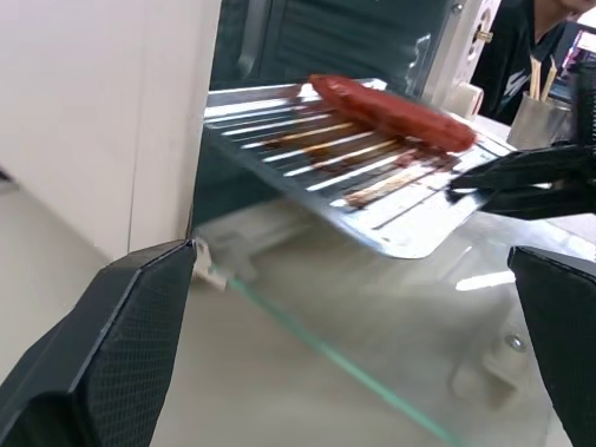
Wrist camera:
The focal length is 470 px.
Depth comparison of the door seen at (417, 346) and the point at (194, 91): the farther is the door seen at (417, 346).
